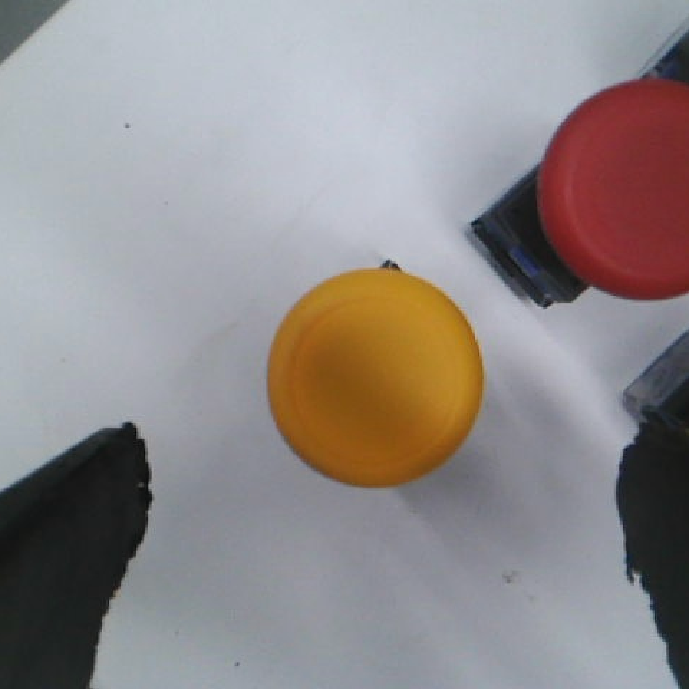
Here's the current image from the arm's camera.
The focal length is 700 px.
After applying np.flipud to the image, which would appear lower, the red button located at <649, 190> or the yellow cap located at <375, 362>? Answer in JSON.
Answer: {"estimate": "the red button"}
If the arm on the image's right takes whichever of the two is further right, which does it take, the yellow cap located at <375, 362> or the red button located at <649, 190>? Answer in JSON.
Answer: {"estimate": "the red button"}
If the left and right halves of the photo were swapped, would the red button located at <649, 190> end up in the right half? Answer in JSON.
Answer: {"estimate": "no"}
